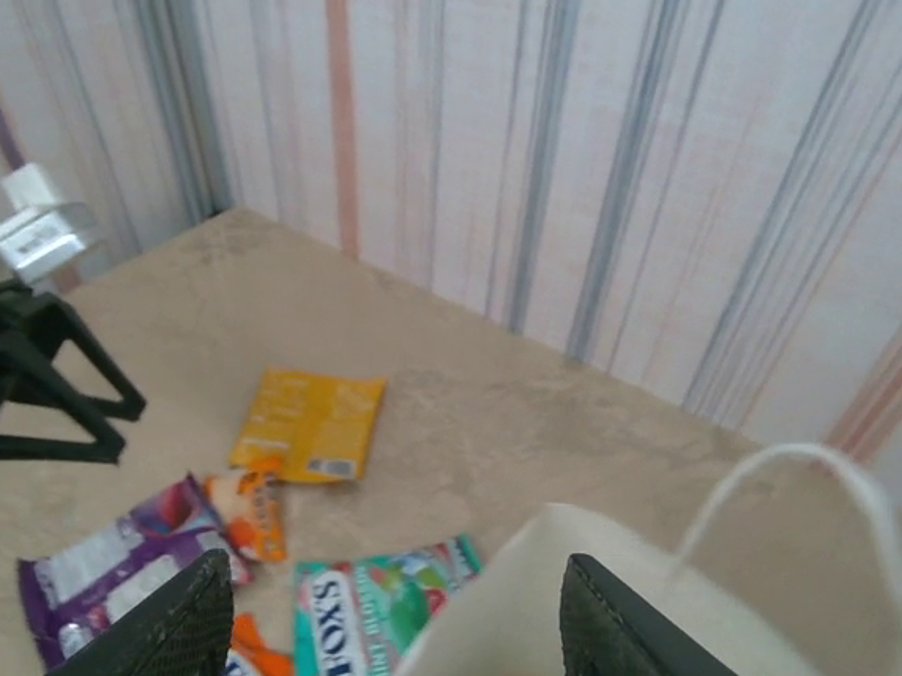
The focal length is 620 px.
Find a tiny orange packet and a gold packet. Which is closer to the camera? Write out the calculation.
Tiny orange packet: pixel (256, 512), depth ~ 55.3 cm
Gold packet: pixel (308, 423), depth ~ 63.1 cm
Depths: 55.3 < 63.1
Closer: tiny orange packet
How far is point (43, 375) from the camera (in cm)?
29.7
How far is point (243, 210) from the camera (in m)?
0.985
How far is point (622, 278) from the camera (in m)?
0.625
